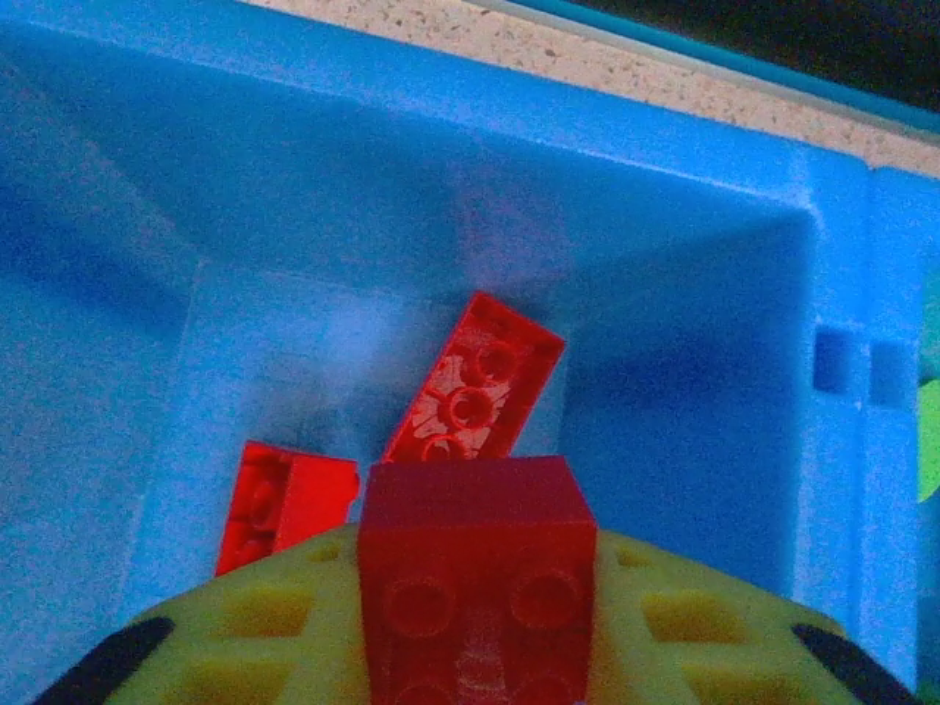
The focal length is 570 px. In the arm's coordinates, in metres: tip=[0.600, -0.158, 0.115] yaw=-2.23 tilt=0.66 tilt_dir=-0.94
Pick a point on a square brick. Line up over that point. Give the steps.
Square brick: pixel (476, 566)
Going straight down, the gripper lands at: (477, 561)
Offset right in the image ≈ -0.004 m
Offset up in the image ≈ 0.003 m
Image right, in the arm's axes = (cos(yaw), sin(yaw)) = (cos(-2.23), sin(-2.23)) = (-0.612, -0.790)
Image up, in the arm's axes = (-sin(yaw), cos(yaw)) = (0.790, -0.612)
Move = offset right * image right + offset up * image up = -0.004 * (-0.612, -0.790) + 0.003 * (0.790, -0.612) = (0.005, 0.001) m
New position = tip + move = (0.600, -0.158) + (0.005, 0.001) = (0.605, -0.157) m
Length of the move = sqrt(0.005^2 + 0.001^2) = 0.005 m
Lined up before moving (within 0.02 m)? 0.005 < 0.02, so yes
